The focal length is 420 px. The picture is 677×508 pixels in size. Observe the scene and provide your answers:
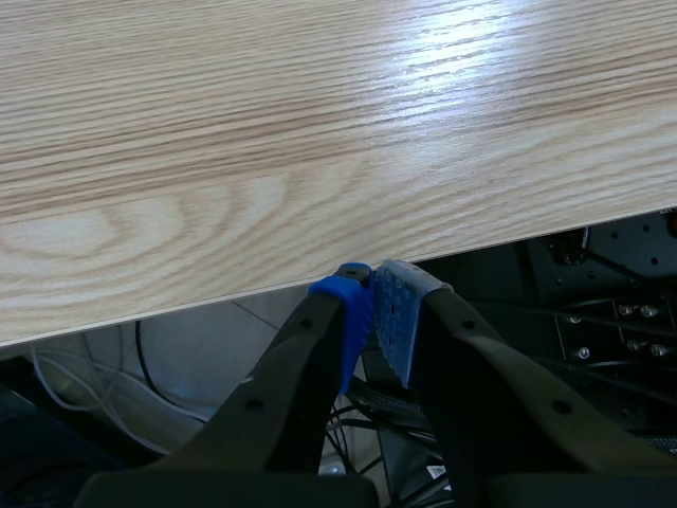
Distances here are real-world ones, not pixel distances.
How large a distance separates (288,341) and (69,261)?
0.272 feet

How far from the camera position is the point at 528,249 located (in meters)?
0.36

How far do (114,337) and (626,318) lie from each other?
0.86 metres

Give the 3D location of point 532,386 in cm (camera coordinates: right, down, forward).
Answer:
(3.3, 2.1, 7.1)

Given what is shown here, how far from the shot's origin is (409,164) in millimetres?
132

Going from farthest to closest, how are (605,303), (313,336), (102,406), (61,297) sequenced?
(102,406)
(605,303)
(61,297)
(313,336)

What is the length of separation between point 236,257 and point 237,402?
6.6 cm

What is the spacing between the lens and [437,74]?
0.442 feet

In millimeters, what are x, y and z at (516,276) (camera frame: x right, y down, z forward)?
(154, 13, 365)

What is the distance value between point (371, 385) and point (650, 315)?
0.22 metres

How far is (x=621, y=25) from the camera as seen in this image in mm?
140

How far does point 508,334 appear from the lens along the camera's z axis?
0.36m

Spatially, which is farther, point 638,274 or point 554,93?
point 638,274

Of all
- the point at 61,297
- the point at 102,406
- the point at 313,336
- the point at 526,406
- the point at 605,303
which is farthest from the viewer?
the point at 102,406

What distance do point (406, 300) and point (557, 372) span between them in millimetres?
310

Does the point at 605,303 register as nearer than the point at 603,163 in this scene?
No

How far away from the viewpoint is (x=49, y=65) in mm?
128

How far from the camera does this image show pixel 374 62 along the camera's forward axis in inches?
5.27

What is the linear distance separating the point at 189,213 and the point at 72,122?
0.152ft

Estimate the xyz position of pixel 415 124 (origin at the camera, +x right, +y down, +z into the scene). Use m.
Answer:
(0.023, -0.044, 0.133)

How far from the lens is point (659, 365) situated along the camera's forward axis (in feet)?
1.04

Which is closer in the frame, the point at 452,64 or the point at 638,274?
the point at 452,64

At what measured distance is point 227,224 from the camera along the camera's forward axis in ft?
0.42
